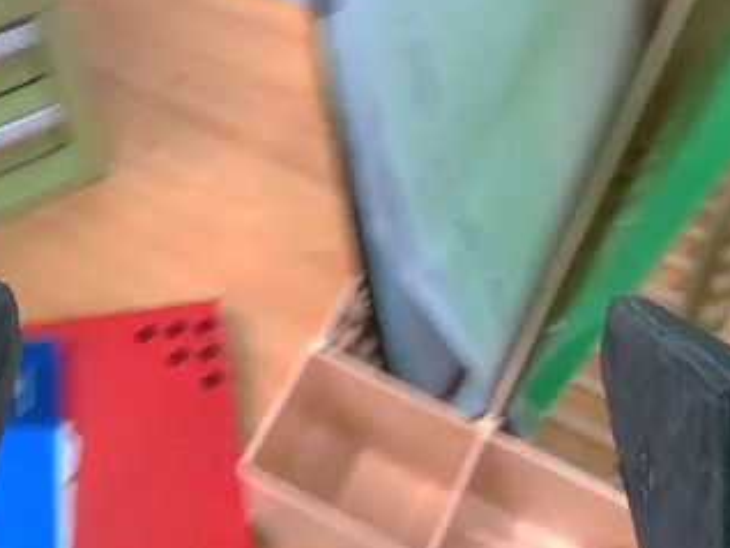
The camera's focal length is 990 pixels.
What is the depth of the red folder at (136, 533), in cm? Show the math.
True span ~ 7.8 cm
Edge pixels: (75, 539), (247, 524)
Apparent span = sqrt((247 - 75)**2 + (539 - 524)**2) = 173 px
Depth = focal length * true span / apparent span = 990 * 7.8 / 173 = 44.6 cm
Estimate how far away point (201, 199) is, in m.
0.578
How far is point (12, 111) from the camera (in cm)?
51.1
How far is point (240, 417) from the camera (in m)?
0.505
